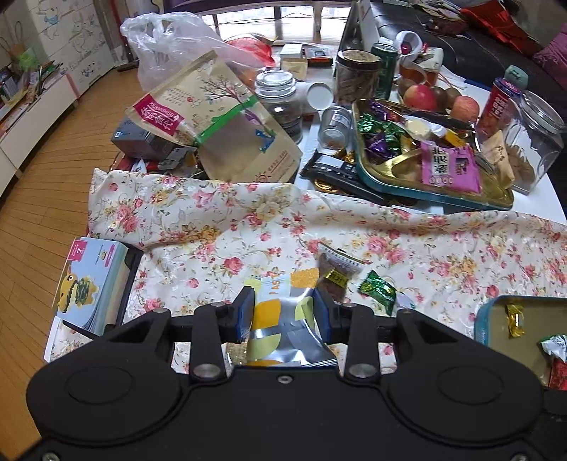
Prompt: Is point x=370, y=44 nearer the camera than point x=81, y=342, or is it the reverse?
A) point x=370, y=44
B) point x=81, y=342
Response: B) point x=81, y=342

Prompt: Could you estimate how far point x=269, y=47 is from the camera?
A) 55.6 cm
B) 185.6 cm
C) 101.6 cm
D) 339.0 cm
Response: A) 55.6 cm

Prompt: Estimate the distance between the camera and point x=92, y=83.
A) 151.6 cm
B) 327.4 cm
Response: A) 151.6 cm

Prompt: Quick one: point x=225, y=92 nearer the lens than point x=197, y=363?
A) Yes
B) No
Response: B) No

Prompt: Straight-line distance, point x=370, y=44 to point x=92, y=83?
A) 228.0 cm
B) 106.5 cm
C) 155.8 cm
D) 333.5 cm
Response: A) 228.0 cm

